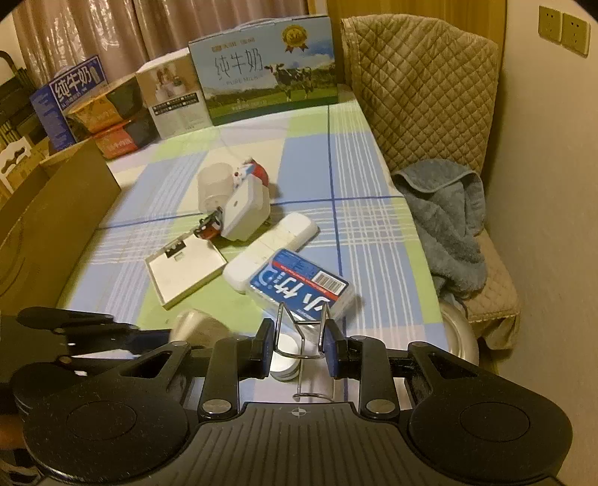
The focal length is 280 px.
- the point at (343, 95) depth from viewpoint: 55 centimeters
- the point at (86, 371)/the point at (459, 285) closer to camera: The point at (86, 371)
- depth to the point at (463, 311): 55 centimeters
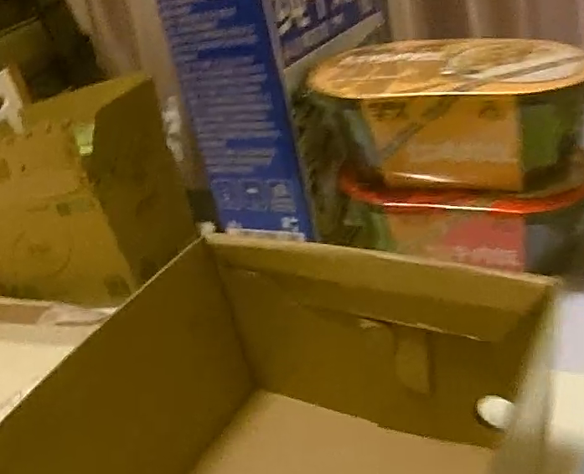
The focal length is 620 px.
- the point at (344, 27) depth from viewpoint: 53 centimeters
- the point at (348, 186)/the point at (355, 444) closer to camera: The point at (355, 444)
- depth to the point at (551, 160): 41 centimeters
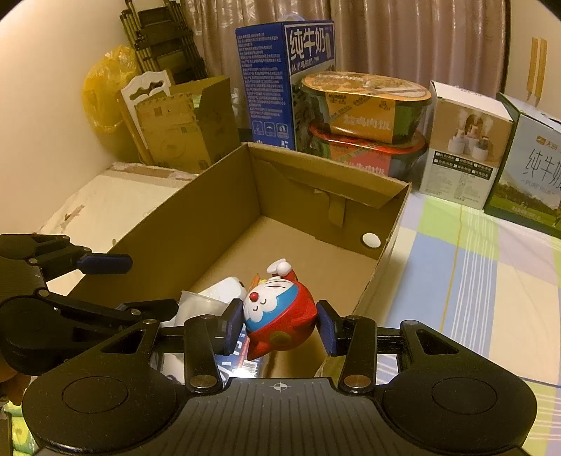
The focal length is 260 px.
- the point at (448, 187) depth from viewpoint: 38 centimeters
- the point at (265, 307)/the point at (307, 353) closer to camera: The point at (265, 307)
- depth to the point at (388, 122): 33 centimeters
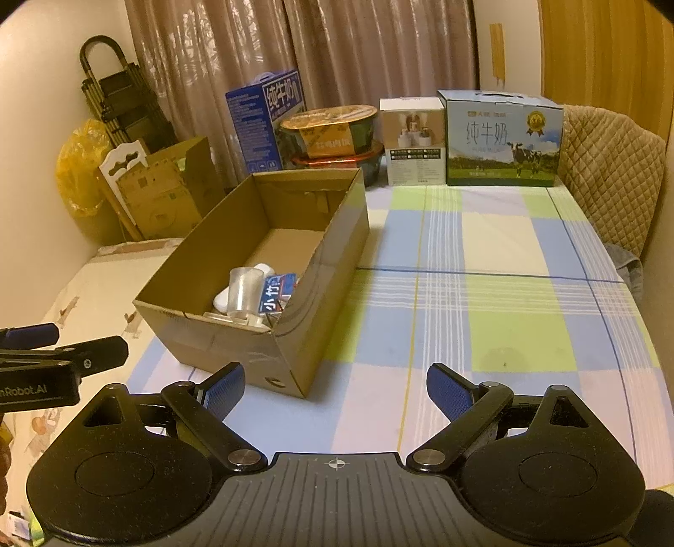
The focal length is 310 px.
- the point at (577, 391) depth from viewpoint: 28 centimeters
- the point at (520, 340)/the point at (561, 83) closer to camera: The point at (520, 340)
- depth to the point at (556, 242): 47 centimeters
